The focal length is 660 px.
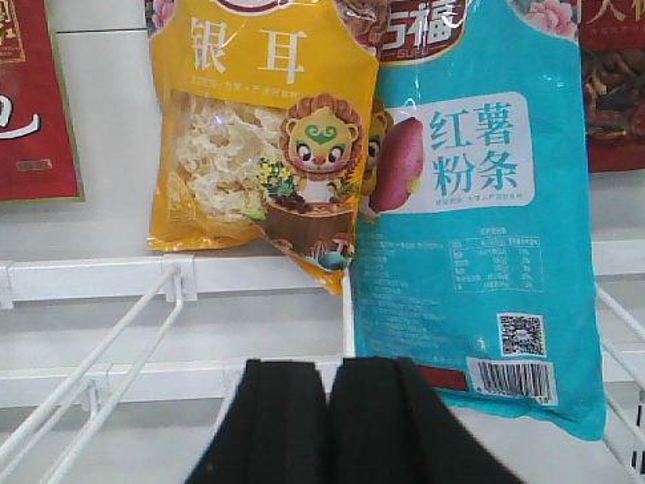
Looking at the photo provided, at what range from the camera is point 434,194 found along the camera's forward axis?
43.5cm

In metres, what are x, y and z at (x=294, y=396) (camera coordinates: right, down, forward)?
(-0.004, 0.024, 0.104)

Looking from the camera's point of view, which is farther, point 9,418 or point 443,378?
point 9,418

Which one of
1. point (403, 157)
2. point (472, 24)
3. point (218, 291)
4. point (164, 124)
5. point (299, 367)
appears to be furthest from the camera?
point (218, 291)

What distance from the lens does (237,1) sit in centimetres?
43.0

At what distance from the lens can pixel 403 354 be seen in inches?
18.48

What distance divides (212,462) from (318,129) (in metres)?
0.36

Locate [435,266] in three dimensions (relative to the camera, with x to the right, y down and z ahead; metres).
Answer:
(0.078, 0.017, 0.451)

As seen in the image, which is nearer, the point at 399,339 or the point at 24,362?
the point at 399,339

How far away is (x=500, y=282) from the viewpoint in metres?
0.44

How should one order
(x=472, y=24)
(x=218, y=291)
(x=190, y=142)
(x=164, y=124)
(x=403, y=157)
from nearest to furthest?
(x=472, y=24) → (x=403, y=157) → (x=190, y=142) → (x=164, y=124) → (x=218, y=291)

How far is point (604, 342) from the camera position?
22.12 inches

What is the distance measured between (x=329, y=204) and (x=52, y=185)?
21.2 cm

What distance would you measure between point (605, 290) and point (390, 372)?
1.687 feet

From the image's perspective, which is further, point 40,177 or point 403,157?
point 40,177

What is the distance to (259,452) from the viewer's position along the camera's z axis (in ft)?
0.29

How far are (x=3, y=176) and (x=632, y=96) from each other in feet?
1.51

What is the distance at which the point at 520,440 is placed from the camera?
62.7 centimetres

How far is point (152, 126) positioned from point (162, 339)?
0.19 metres

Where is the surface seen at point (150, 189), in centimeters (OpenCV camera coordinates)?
(-14.2, -4.4, 54.4)

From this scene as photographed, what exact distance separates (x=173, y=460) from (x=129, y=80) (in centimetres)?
35.2

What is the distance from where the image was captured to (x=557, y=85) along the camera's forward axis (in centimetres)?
39.0

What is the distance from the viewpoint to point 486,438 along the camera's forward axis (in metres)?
0.62
